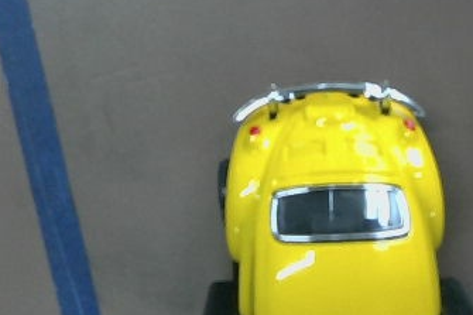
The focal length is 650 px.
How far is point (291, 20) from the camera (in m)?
0.156
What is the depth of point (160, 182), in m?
0.161
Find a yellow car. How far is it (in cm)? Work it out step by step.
Pixel: (333, 191)
Edge pixels: (230, 252), (434, 252)
Apparent span = 434 - 230 = 204 px
Actual span ≈ 4.3 cm
Distance from the camera = focal length * actual span / apparent span = 650 * 4.3 / 204 = 13.7 cm
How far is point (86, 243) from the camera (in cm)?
16.4
